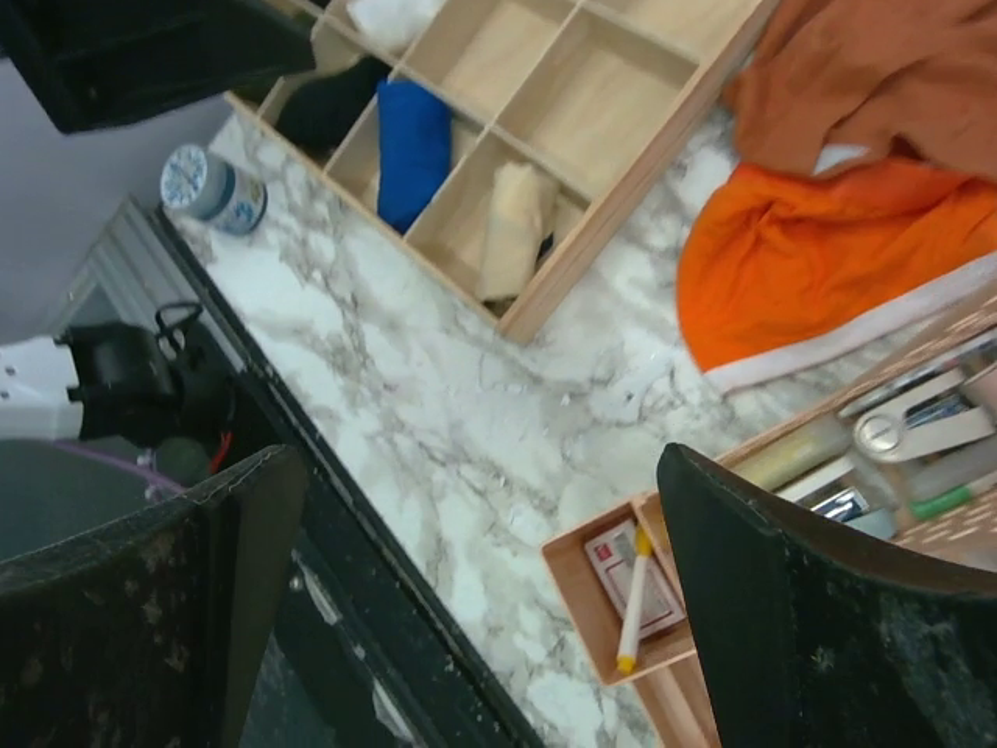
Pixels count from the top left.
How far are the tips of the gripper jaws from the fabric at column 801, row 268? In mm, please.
320 mm.
